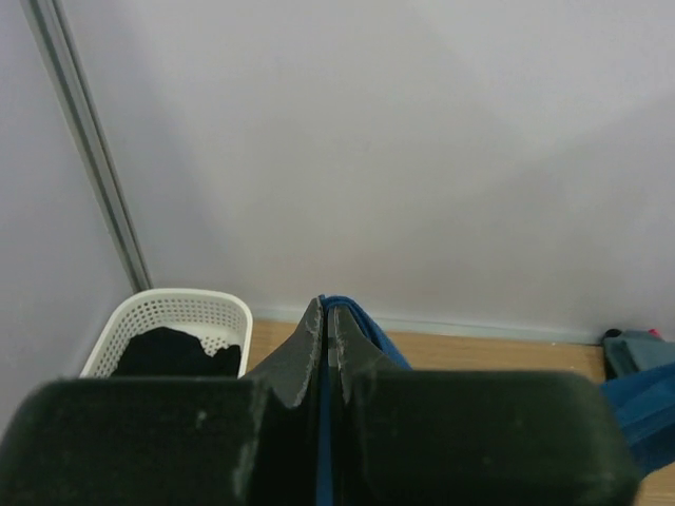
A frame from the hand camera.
### Is the point at (26, 254) less than 30 centimetres from the camera? True or false?
false

### How far apart, point to point, are the point at (222, 161) and the point at (26, 254)? Give it in cm.
Somewhere around 27 centimetres.

### depth of the point at (65, 261)
Give it in cm.
About 57 centimetres from the camera.

